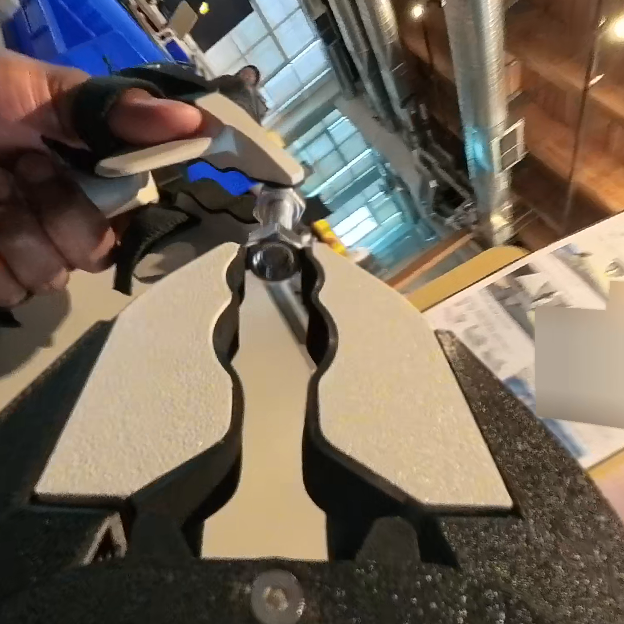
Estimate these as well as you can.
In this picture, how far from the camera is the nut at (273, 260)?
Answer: roughly 131 millimeters
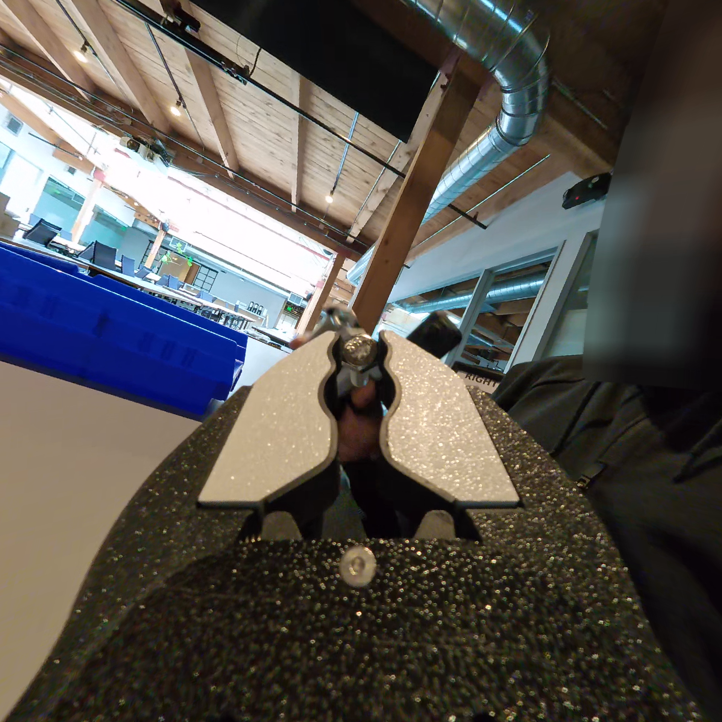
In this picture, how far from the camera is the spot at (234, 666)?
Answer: roughly 40 millimeters
